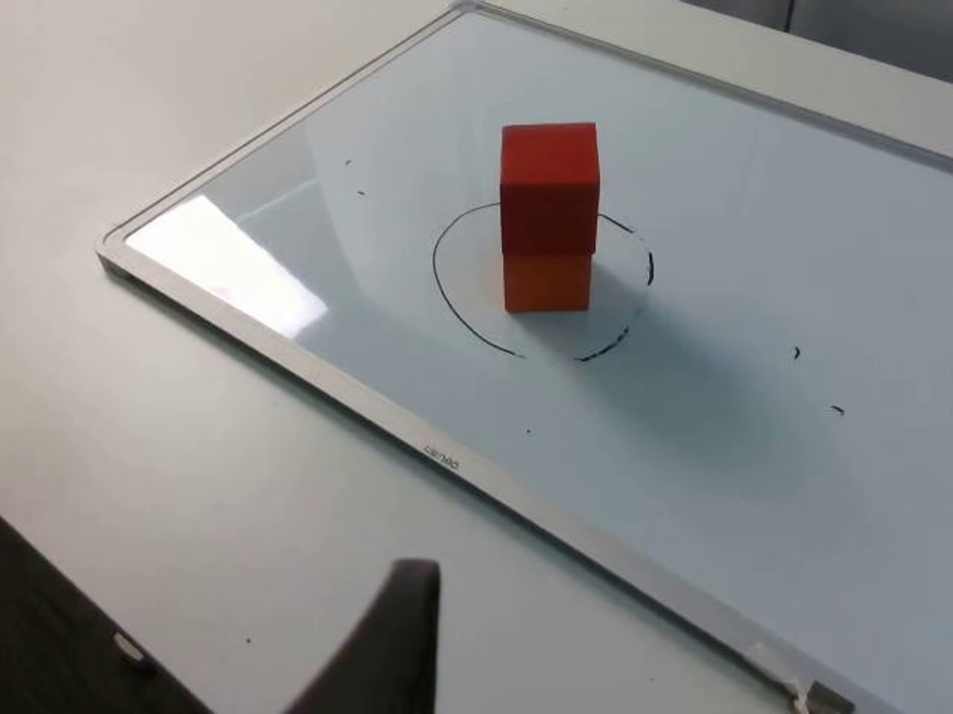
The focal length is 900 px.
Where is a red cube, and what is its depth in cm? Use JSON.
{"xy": [551, 159], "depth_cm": 46.0}
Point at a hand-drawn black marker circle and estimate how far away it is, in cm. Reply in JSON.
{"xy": [649, 286], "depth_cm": 53.5}
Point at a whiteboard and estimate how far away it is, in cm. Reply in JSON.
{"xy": [725, 432], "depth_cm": 46.5}
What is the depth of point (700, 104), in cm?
66.0
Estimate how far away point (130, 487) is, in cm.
47.2
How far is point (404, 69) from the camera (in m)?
0.716
